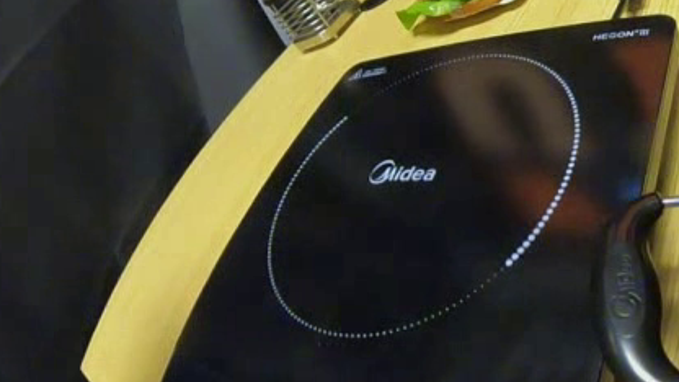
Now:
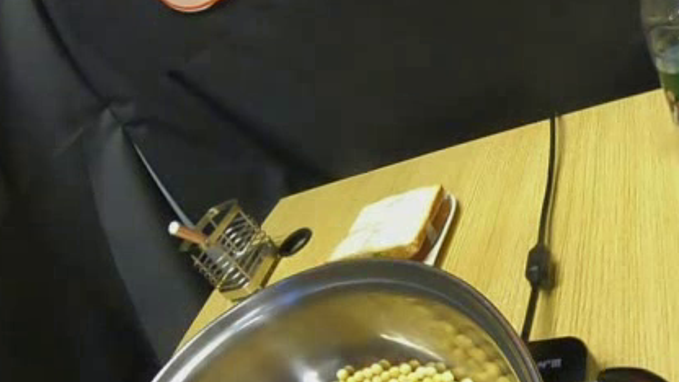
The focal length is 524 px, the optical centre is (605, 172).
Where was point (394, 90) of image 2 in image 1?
out of view
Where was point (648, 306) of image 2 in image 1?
out of view
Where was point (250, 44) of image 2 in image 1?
out of view
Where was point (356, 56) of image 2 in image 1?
out of view
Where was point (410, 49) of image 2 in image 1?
out of view
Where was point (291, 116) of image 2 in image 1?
out of view
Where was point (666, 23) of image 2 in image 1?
out of view
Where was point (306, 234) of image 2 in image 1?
out of view
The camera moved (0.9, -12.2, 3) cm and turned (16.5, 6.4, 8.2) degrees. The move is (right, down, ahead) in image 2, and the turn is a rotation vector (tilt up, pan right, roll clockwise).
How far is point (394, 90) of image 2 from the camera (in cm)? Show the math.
Same point in image 1: out of view, so can't triangulate
Depth by eye ≈ 69.1 cm
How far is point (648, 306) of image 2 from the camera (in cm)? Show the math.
Same point in image 1: out of view, so can't triangulate
Depth by eye ≈ 34.8 cm
